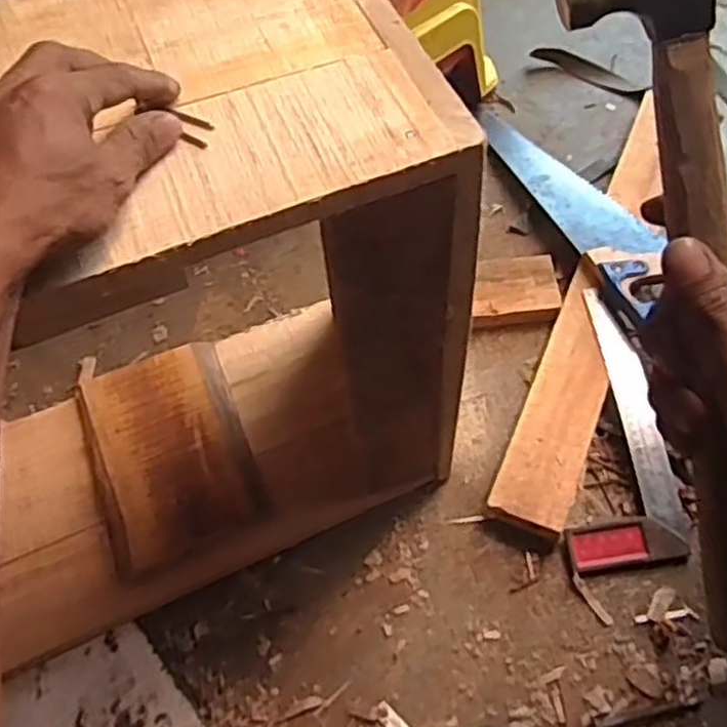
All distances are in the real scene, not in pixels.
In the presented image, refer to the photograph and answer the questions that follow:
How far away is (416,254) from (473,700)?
44.8cm

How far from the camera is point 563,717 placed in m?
0.704

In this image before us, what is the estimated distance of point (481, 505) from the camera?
31.35 inches

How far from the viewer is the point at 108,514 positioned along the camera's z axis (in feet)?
2.569

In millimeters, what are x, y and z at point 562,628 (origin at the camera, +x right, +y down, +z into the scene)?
(186, 239, 738)

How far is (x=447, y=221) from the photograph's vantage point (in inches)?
17.55

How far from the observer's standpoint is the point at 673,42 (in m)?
0.281

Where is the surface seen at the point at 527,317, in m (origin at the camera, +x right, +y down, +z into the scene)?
(0.195, -0.057, 0.891)

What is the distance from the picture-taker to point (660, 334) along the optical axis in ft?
1.107

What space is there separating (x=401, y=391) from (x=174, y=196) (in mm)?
281

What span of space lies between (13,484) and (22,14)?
493 millimetres

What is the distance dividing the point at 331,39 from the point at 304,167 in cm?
10.5

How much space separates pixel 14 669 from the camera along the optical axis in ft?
2.457

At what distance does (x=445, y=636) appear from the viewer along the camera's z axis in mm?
745

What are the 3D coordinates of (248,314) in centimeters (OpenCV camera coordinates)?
(-13.4, -6.3, 92.3)

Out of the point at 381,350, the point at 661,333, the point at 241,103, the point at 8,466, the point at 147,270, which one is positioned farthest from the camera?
the point at 8,466

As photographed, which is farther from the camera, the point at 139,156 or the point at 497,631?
the point at 497,631

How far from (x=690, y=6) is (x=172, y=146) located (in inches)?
10.45

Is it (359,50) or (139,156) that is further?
(359,50)

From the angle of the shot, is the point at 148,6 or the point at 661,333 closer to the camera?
the point at 661,333

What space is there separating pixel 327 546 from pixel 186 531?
136 mm

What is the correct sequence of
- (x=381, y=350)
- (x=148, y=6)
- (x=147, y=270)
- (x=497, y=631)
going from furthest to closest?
(x=497, y=631) → (x=381, y=350) → (x=148, y=6) → (x=147, y=270)

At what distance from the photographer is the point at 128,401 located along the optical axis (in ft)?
2.736
